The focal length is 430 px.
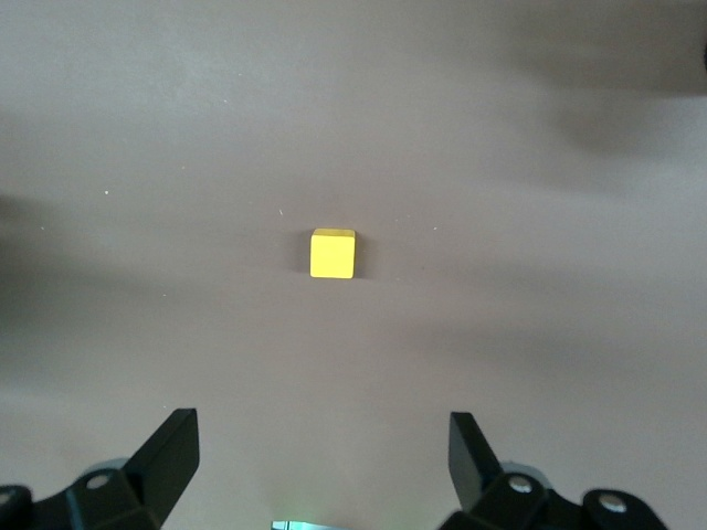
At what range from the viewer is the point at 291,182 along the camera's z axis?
521 millimetres

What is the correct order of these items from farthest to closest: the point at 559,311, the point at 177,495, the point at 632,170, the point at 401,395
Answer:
the point at 401,395 → the point at 559,311 → the point at 632,170 → the point at 177,495

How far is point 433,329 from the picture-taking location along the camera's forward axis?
22.26 inches

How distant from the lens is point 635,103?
483 mm

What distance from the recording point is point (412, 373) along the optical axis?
584mm

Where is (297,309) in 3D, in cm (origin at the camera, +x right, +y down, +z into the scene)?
(-7.7, 5.7, 56.5)

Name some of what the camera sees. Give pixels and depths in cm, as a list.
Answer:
- block (331, 254): 49.1 cm

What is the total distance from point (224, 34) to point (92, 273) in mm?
348

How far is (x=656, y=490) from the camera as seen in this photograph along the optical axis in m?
0.619

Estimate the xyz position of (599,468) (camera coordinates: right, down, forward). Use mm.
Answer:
(352, 293, 613)

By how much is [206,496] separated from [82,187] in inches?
19.01

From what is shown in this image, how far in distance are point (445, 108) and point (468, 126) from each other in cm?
3.4

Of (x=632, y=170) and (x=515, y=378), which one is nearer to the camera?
(x=632, y=170)

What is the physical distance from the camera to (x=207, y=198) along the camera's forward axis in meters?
0.530

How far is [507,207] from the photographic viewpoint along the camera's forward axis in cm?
52.0

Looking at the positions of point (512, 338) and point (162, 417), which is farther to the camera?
point (162, 417)

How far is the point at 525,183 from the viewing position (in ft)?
1.678

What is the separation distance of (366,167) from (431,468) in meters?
0.441
